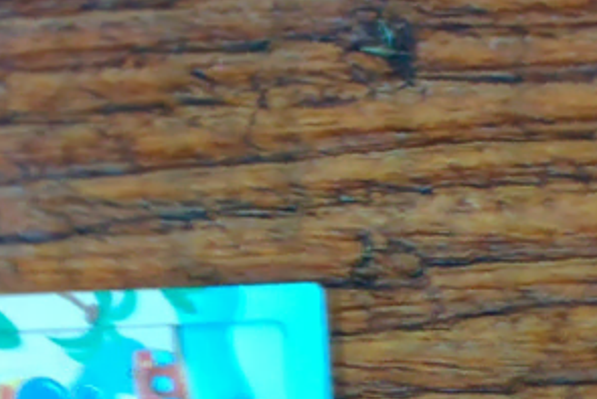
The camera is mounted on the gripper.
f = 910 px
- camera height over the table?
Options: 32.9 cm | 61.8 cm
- 32.9 cm
